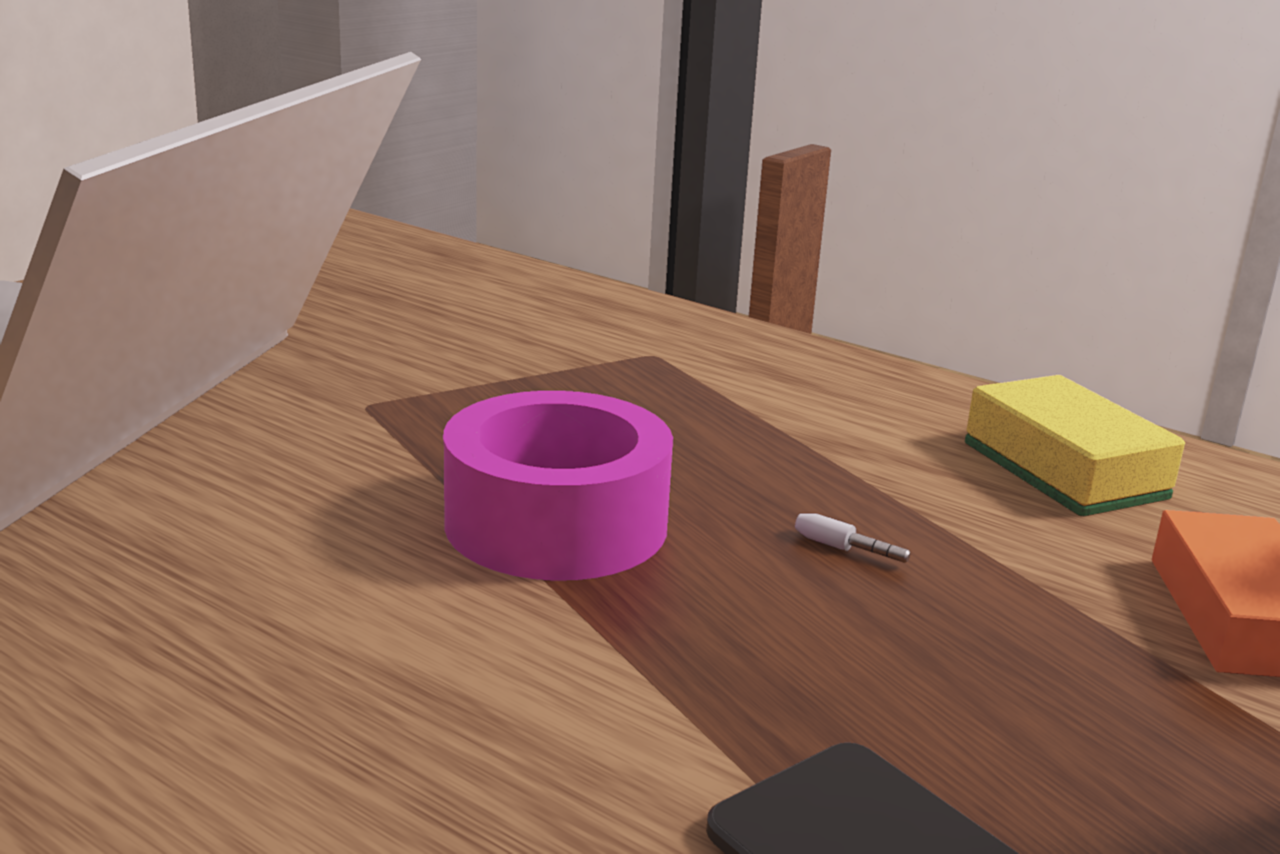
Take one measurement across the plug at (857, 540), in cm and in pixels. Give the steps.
Actual span: about 5.7 cm
Edge pixels: (796, 520), (908, 557)
Span in the image = sqrt((908 - 796)^2 + (557 - 520)^2) = 118 px
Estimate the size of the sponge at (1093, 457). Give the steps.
Actual span: about 11.8 cm
Edge pixels: (972, 394), (1170, 498)
Span in the image = sqrt((1170 - 972)^2 + (498 - 394)^2) = 224 px
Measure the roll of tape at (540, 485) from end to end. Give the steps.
Actual span: about 10.4 cm
Edge pixels: (444, 485), (669, 485)
Span in the image = 669 - 444 = 225 px
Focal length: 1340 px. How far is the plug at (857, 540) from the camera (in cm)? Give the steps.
Distance = focal length * actual span / span in the image = 1340 * 5.7 / 118 = 64.7 cm
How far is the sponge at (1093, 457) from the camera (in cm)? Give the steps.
Distance = focal length * actual span / span in the image = 1340 * 11.8 / 224 = 70.6 cm
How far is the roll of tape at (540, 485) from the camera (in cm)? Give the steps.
Distance = focal length * actual span / span in the image = 1340 * 10.4 / 225 = 61.9 cm
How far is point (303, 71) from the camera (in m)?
3.36
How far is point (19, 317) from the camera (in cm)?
52.4
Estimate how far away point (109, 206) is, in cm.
52.8
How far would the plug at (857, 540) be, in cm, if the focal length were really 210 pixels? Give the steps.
Distance = focal length * actual span / span in the image = 210 * 5.7 / 118 = 10.1 cm
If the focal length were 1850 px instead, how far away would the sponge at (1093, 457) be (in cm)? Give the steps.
Distance = focal length * actual span / span in the image = 1850 * 11.8 / 224 = 97.5 cm
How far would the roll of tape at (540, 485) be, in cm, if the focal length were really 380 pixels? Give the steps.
Distance = focal length * actual span / span in the image = 380 * 10.4 / 225 = 17.6 cm
